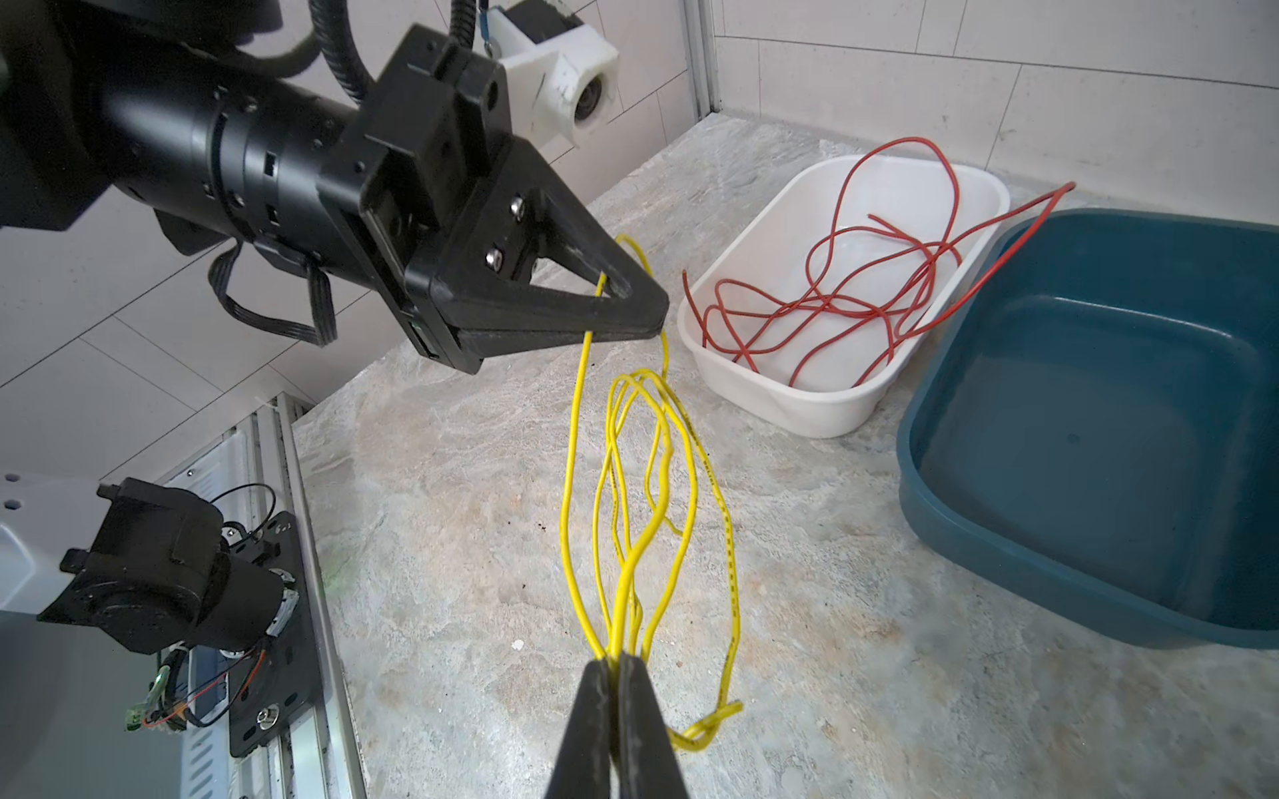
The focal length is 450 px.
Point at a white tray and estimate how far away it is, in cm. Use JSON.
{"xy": [817, 408], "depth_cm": 29.0}
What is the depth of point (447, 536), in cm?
39.2
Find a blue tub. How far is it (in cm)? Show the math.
Position in the image: (1108, 428)
Edges: (1087, 208), (1087, 627)
Apparent size = 627 - 208 = 419 px
True size ≈ 25.0 cm
Distance from the camera = focal length * true size / apparent size = 450 * 25.0 / 419 = 26.8 cm
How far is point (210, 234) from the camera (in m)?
0.175
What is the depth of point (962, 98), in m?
0.439
